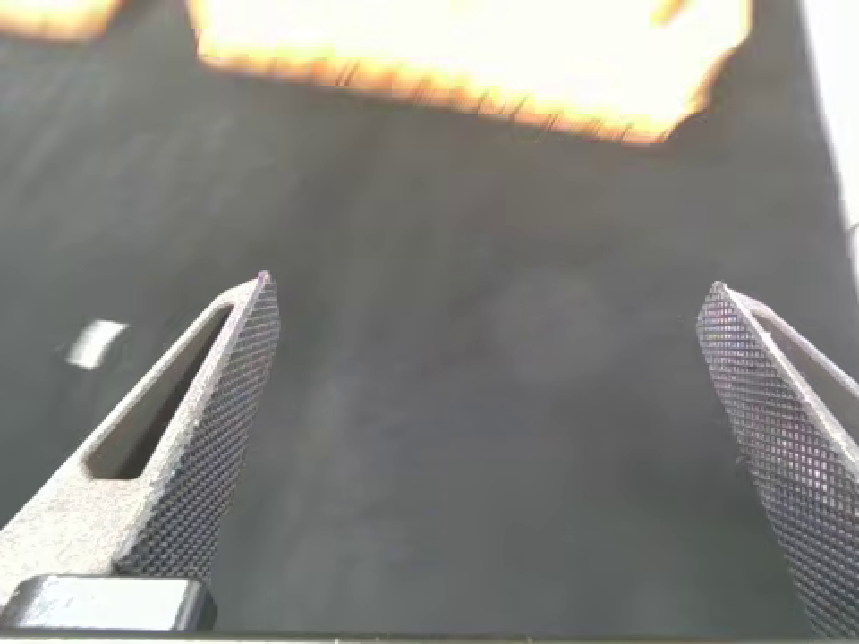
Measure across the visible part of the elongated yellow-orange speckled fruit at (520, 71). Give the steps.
Physical size ≈ 35.2 cm
Edges: (255, 71), (714, 71)
Apparent size = 714 − 255 = 459 px
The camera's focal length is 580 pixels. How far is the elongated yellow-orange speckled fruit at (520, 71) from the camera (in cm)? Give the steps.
Depth = focal length × physical size / apparent size = 580 × 35.2 / 459 = 44.5 cm
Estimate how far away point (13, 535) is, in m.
0.075
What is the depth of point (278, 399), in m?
0.339
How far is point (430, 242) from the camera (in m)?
0.396
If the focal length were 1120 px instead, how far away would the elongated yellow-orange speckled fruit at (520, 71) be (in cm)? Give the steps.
Depth = focal length × physical size / apparent size = 1120 × 35.2 / 459 = 85.9 cm
